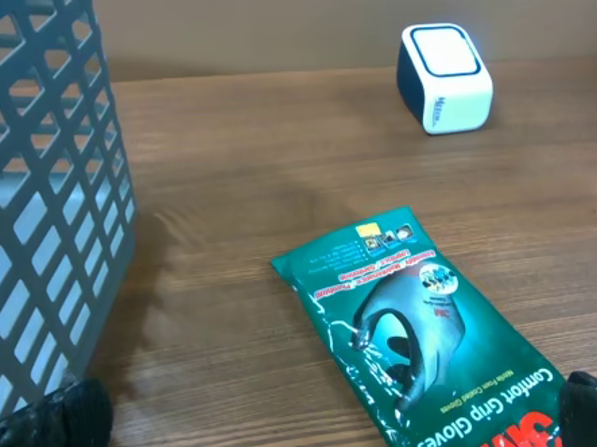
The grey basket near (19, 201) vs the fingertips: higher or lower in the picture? higher
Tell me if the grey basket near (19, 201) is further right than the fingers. no
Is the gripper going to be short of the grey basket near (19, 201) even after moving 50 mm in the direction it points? yes
